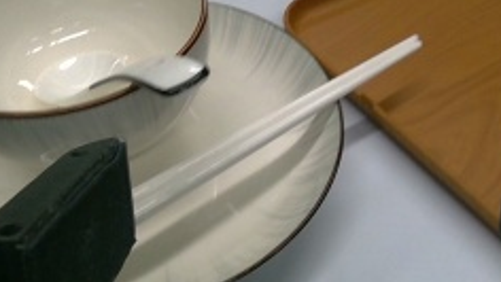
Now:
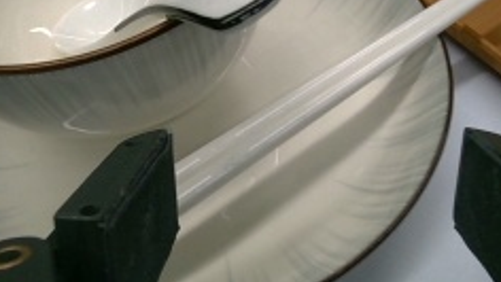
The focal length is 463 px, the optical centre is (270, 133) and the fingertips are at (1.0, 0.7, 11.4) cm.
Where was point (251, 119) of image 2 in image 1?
[191, 158]
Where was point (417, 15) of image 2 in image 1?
[323, 85]
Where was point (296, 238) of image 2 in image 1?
[222, 251]
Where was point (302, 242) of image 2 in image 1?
[226, 254]
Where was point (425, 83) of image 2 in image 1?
[326, 136]
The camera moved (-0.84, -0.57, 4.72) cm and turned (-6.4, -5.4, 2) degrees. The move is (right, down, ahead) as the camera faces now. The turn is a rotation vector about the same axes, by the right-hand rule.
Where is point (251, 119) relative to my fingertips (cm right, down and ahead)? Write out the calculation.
Match in image 1: (191, 158)
Lens distortion: small
Corrected for the turn = (191, 158) rotated by (6.4, 5.4, -2) degrees = (235, 108)
Parallax in x = 235 - 251 = -16 px
Pixels from centre = 235 - 270 = -35 px
Depth = (focal length * move right - pixels from centre * move ahead) / parallax = (463 * (-0.84) - (-35) * 4.72) / (-16) = (-388.92 - (-165.2)) / (-16) = -223.72 / (-16) = 14.0 cm
Right of the camera = (x - centre x) * depth / focal length = (251 - 270) * 14.0 / 463 = -0.6 cm
Down from the camera = (y - centre y) * depth / focal length = (119 - 133) * 14.0 / 463 = -0.4 cm
From the fingertips = (right, down, depth) - fingertips = (-0.6, -0.4, 14.0) - (1.0, 0.7, 11.4) = (-1.6, -1.1, 2.6) cm
Between the fingers? no
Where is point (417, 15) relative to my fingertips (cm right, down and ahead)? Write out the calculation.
Match in image 1: (323, 85)
Lens distortion: small
Corrected for the turn = (323, 85) rotated by (6.4, 5.4, -2) degrees = (367, 28)
Parallax in x = 367 - 417 = -50 px
Pixels from centre = 367 - 270 = 97 px
Depth = (focal length * move right - pixels from centre * move ahead) / parallax = (463 * (-0.84) - 97 * 4.72) / (-50) = (-388.92 - 457.84) / (-50) = -846.76 / (-50) = 16.9 cm
Right of the camera = (x - centre x) * depth / focal length = (417 - 270) * 16.9 / 463 = 5.4 cm
Down from the camera = (y - centre y) * depth / focal length = (15 - 133) * 16.9 / 463 = -4.3 cm
From the fingertips = (right, down, depth) - fingertips = (5.4, -4.3, 16.9) - (1.0, 0.7, 11.4) = (4.4, -5.0, 5.5) cm
Between the fingers? no
